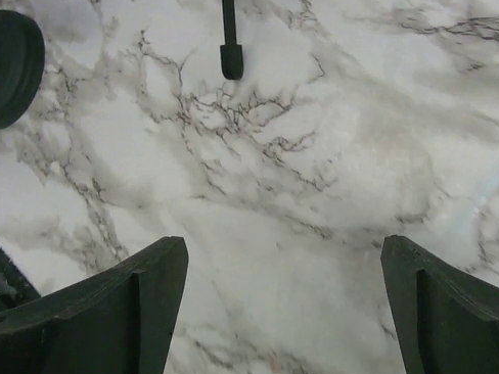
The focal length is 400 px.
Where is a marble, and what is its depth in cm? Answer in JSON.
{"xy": [431, 94], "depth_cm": 21.3}
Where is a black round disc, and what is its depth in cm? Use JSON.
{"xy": [7, 38], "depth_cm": 34.9}
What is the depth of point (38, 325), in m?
0.071
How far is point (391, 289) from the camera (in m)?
0.139
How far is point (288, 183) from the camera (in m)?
0.240
